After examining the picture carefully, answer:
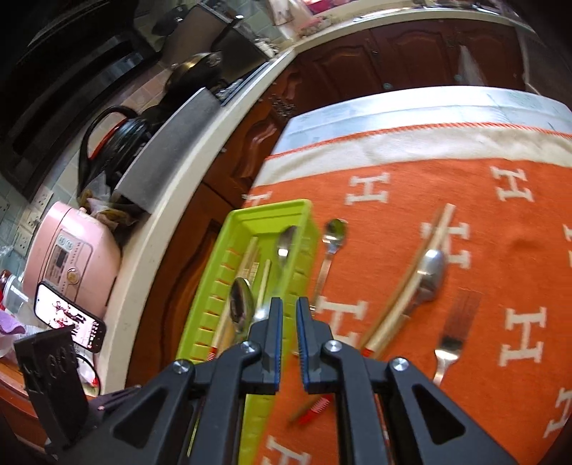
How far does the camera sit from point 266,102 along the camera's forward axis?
55.4cm

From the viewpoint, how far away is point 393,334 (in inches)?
5.74

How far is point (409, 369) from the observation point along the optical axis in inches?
2.38

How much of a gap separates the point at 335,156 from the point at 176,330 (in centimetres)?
40.1

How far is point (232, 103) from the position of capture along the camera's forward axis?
0.471 metres

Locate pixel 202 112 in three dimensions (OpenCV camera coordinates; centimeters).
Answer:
(-20.2, -32.4, 42.7)

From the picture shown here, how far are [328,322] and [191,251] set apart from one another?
30.1 cm

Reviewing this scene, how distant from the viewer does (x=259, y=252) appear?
0.902 ft

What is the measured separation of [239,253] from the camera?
278 mm

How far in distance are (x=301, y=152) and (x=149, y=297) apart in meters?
0.350

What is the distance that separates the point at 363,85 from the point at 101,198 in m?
1.067

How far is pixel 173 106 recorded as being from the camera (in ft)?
2.017

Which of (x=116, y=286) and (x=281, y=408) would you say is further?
(x=116, y=286)

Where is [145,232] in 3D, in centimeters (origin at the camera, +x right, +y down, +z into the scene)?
(-24.5, -2.5, 32.3)

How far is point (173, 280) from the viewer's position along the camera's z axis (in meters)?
0.354

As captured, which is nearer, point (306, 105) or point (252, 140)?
point (252, 140)

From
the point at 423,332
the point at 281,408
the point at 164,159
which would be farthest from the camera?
the point at 164,159

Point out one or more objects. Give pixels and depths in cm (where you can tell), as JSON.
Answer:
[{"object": "pink cooker", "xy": [71, 257]}, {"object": "fork", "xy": [454, 336], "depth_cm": 11.8}, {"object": "small spoon", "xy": [334, 232], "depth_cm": 22.2}, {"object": "phone", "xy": [68, 318]}, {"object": "tray", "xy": [250, 221], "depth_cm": 27.5}]
